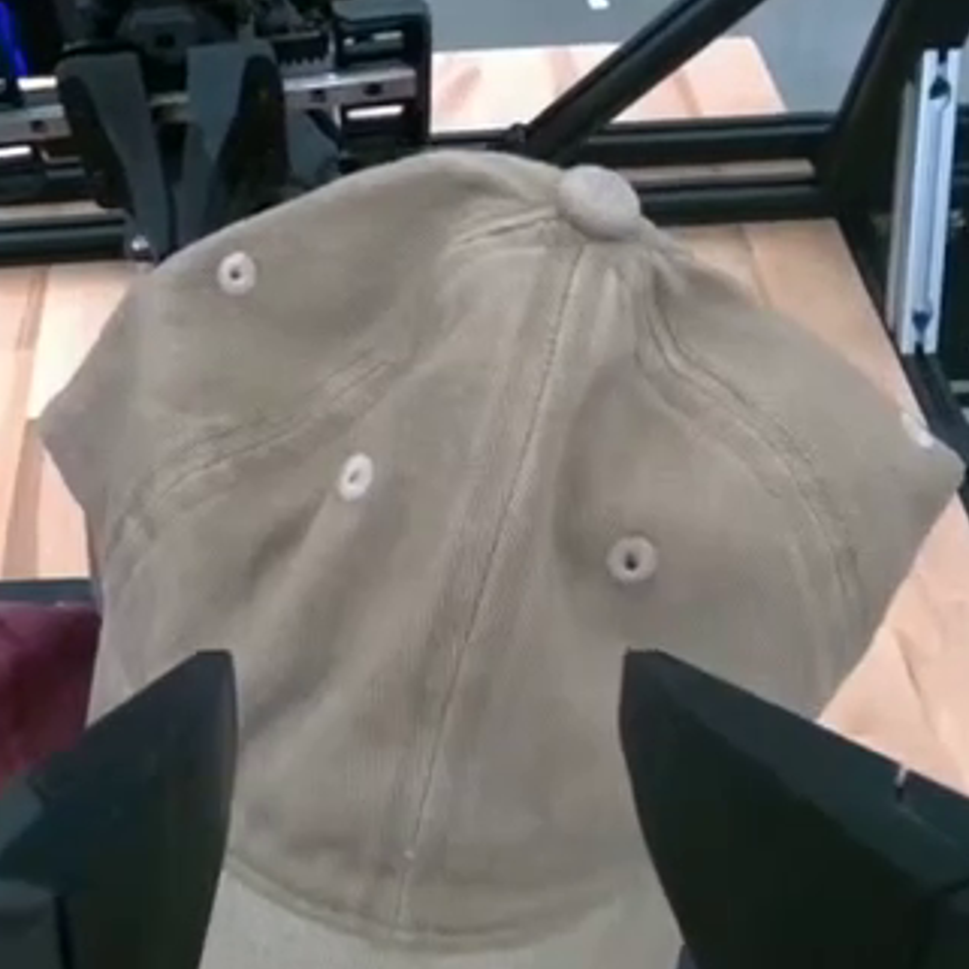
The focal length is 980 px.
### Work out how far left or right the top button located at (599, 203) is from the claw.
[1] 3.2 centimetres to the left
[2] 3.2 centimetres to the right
2

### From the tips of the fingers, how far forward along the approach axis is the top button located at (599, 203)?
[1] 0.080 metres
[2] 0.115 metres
1

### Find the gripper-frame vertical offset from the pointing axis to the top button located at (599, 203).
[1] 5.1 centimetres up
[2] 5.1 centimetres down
1

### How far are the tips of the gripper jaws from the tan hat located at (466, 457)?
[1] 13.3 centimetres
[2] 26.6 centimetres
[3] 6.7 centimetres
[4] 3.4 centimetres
3

